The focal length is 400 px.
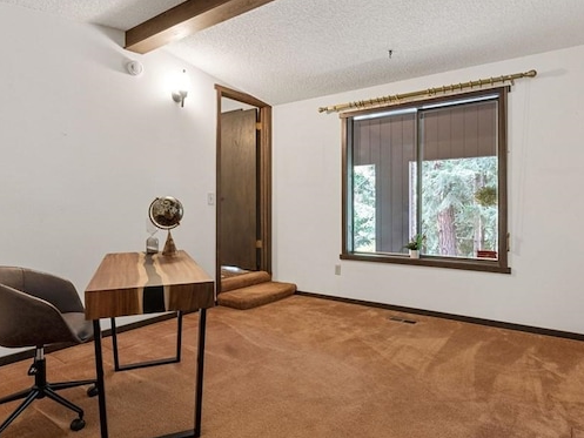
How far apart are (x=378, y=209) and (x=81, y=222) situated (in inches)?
115

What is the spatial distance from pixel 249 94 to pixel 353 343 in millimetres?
3187

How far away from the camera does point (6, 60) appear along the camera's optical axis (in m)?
2.85

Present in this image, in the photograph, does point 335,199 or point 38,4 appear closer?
point 38,4

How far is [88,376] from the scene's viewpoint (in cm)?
262

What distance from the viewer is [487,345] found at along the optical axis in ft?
10.3

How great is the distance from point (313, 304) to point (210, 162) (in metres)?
1.95

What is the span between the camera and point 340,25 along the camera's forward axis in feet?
10.6

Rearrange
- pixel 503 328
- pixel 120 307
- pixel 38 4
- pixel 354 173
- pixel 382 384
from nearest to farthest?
pixel 120 307 < pixel 382 384 < pixel 38 4 < pixel 503 328 < pixel 354 173

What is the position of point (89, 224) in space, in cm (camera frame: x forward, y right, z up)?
(337, -169, -5)

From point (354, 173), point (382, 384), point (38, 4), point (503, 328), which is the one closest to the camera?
point (382, 384)

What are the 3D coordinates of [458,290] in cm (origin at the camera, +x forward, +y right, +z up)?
(380, 159, -68)

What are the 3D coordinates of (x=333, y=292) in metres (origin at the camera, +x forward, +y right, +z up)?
(4.70, 0.48, -0.87)

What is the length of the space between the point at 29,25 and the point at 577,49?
13.8 feet

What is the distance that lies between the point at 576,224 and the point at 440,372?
1733 millimetres

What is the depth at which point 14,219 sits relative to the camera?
2904 mm

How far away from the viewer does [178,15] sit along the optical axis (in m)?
3.09

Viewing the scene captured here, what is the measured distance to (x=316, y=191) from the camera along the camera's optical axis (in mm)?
4809

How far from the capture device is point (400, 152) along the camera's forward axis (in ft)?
14.0

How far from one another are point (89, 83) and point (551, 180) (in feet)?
12.9

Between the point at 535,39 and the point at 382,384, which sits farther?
the point at 535,39

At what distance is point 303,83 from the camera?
441 centimetres

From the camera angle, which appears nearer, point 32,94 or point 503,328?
point 32,94
